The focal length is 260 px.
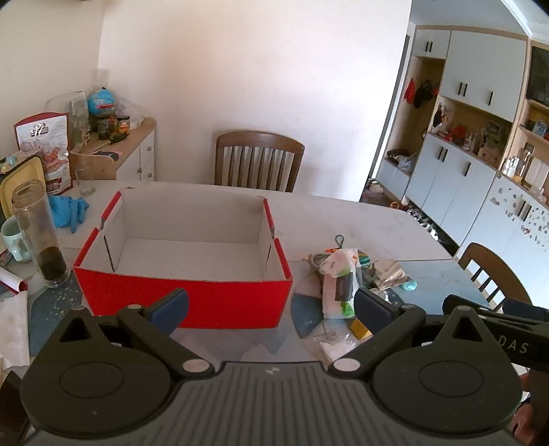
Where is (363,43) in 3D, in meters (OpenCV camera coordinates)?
(0.497, -1.003, 1.054)

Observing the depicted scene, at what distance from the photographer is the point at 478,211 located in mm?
1697

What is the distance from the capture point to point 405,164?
8.726ft

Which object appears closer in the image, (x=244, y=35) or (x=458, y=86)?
(x=244, y=35)

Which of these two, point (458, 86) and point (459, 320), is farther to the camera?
point (458, 86)

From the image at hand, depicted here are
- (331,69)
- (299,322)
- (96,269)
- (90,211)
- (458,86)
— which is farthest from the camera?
(458,86)

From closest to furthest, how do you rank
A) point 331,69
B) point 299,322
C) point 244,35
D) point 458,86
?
point 299,322, point 244,35, point 331,69, point 458,86

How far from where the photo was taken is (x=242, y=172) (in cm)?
131.2

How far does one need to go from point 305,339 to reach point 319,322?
1.67 inches

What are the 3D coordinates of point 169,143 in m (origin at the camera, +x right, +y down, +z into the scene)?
(-0.528, -0.441, 1.200)

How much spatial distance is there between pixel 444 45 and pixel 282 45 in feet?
7.143

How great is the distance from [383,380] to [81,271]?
320 mm

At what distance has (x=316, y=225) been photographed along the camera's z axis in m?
0.630

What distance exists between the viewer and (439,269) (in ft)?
1.859

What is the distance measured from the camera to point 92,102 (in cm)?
84.6

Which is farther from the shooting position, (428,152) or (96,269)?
(428,152)

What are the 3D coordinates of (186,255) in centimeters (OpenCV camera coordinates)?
(-15.7, 4.9, 45.5)

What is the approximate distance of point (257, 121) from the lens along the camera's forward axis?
1236 mm

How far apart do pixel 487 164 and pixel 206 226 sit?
2.323m

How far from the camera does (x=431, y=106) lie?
7.944 feet

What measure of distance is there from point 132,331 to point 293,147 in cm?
126.5

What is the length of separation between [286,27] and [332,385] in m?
1.369

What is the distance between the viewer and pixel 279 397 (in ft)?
0.158
